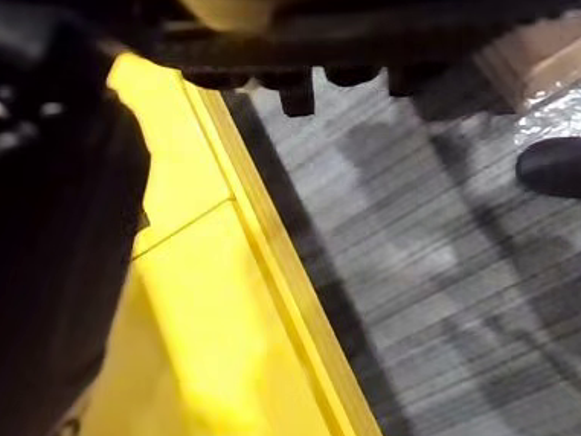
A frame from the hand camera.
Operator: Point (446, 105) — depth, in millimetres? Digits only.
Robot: 606
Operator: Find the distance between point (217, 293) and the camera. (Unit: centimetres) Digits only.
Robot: 48.4
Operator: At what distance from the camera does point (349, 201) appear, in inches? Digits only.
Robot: 26.2
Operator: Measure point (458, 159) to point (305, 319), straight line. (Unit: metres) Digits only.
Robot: 0.303
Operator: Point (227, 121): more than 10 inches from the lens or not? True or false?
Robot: True
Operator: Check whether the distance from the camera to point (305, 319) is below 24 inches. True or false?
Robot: True
